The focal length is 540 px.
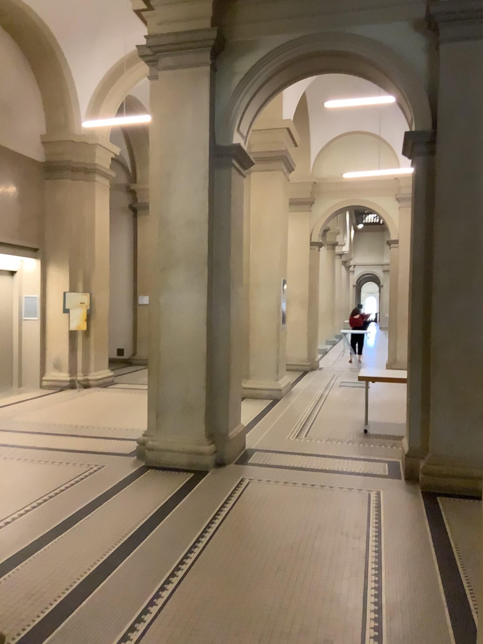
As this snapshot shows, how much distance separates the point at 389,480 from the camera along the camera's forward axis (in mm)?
4832

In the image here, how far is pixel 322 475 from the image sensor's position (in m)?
4.92

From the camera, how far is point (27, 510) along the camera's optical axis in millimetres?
4074

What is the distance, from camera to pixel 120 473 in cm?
495

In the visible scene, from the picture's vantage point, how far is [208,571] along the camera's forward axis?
323cm

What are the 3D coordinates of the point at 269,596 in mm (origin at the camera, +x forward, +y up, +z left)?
(2959, -1549, -158)

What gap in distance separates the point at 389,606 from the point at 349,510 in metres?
1.29

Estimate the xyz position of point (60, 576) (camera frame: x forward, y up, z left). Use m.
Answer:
(3.15, -1.53, 1.05)

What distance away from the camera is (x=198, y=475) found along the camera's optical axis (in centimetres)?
493

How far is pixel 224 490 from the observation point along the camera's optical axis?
4570mm

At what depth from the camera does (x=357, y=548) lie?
355 centimetres

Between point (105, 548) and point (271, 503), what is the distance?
1397 mm

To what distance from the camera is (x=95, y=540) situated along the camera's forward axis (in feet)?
11.9

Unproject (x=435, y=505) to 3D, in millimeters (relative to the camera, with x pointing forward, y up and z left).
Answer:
(4273, -1516, -1549)
